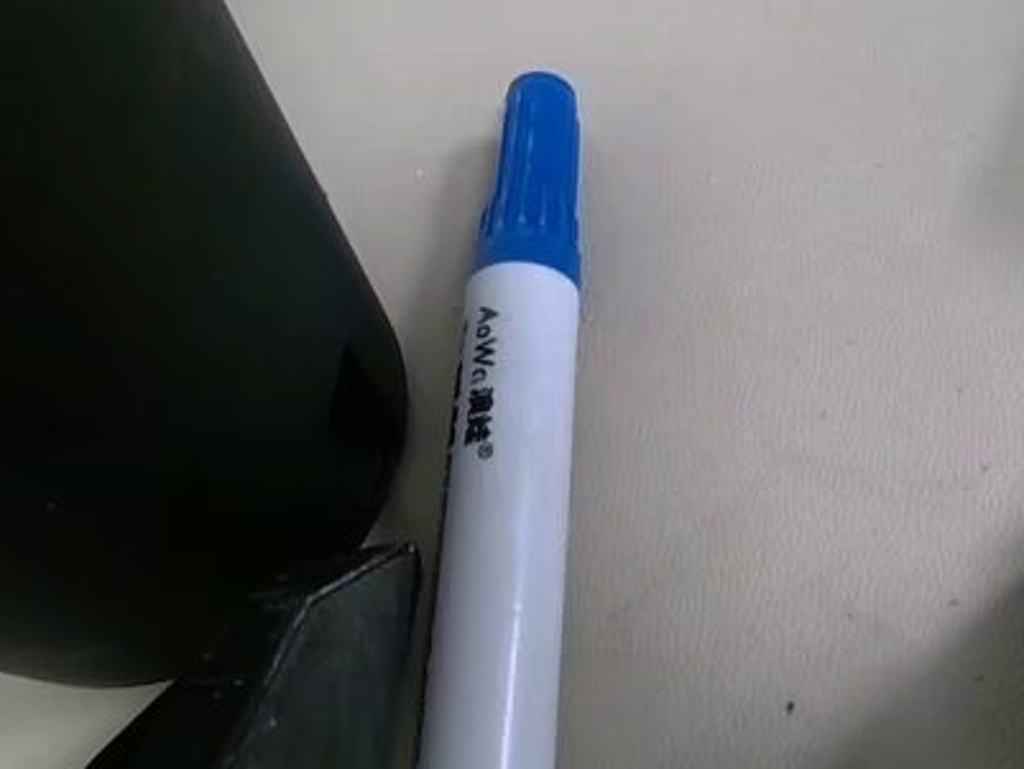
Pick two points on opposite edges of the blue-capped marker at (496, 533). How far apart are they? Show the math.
Physical size ≈ 1.2 cm
Opposite edges: (441, 527), (568, 542)
Apparent size = sqrt((568 - 441)^2 + (542 - 527)^2) = 128 px
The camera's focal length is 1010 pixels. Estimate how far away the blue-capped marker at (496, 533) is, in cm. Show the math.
Distance = focal length * physical size / apparent size = 1010 * 1.2 / 128 = 9.5 cm
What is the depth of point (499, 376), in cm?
10.2
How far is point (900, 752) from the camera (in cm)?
9.7
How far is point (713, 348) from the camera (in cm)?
11.9
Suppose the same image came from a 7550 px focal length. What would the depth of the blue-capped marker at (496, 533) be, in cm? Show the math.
Distance = focal length * physical size / apparent size = 7550 * 1.2 / 128 = 70.8 cm
